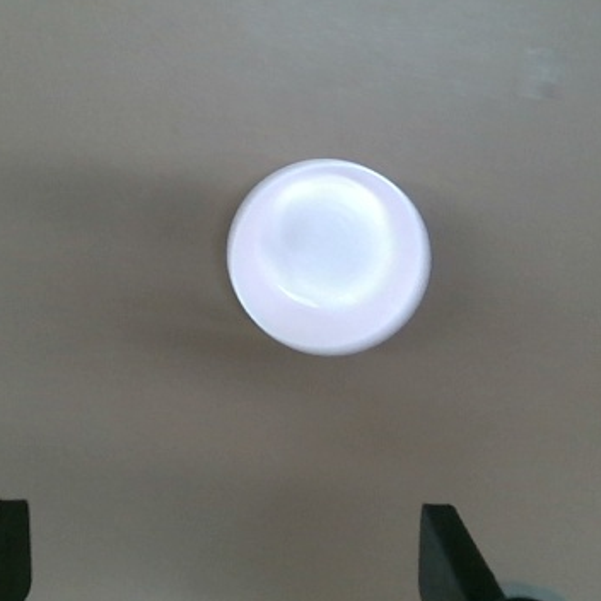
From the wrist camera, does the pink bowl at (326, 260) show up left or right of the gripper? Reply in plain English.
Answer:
For the pink bowl, it's right.
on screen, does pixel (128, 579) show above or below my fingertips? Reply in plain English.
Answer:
In the photo, pixel (128, 579) is below the fingertips.
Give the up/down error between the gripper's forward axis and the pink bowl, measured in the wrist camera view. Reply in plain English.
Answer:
Around 41mm up, I think.
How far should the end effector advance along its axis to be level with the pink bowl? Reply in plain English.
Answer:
About 281mm, forward only.
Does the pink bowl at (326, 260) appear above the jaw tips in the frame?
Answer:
Yes.
